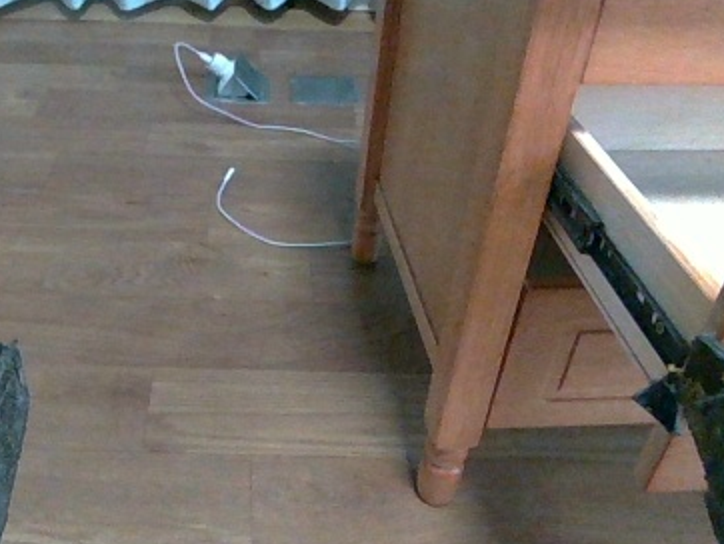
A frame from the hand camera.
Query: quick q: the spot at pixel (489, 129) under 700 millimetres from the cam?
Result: yep
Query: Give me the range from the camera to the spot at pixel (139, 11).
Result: 1640 millimetres
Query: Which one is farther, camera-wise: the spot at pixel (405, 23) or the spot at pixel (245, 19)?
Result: the spot at pixel (245, 19)
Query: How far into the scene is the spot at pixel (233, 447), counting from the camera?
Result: 770 millimetres
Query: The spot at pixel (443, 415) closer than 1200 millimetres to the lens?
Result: yep
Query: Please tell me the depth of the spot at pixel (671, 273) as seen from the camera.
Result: 416 millimetres
